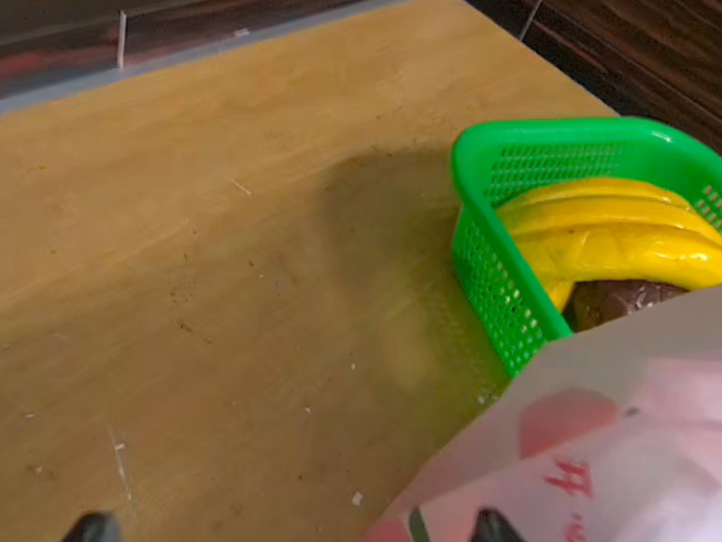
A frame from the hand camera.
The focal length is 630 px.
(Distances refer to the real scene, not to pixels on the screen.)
The segment joining the spot at (488, 326) and the spot at (237, 124) has a length of twenty-seven centimetres.
The range from the camera to the spot at (181, 157) is fifty-one centimetres.
The range from the camera to the spot at (288, 504) is thirty-eight centimetres.
The photo places the spot at (237, 124) at a depth of fifty-five centimetres.
The depth of the spot at (488, 326) is forty-eight centimetres.
Looking at the spot at (213, 84) and the spot at (137, 529), the camera sits closer to the spot at (137, 529).
